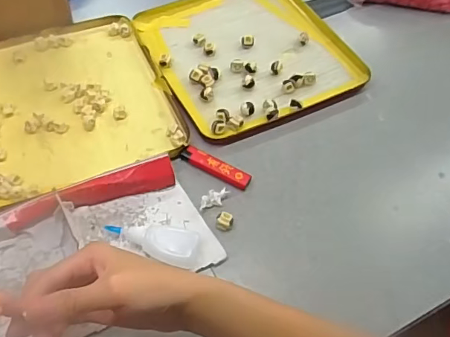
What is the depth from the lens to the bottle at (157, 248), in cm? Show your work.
Edge pixels: (103, 228), (197, 252)
True size across the view ≈ 9.2 cm
Size in the image = √((197 - 103)² + (252 - 228)²) = 97 px
Focal length ≈ 450 px
Distance from the camera = focal length · true size / size in the image = 450 · 9.2 / 97 = 42.7 cm
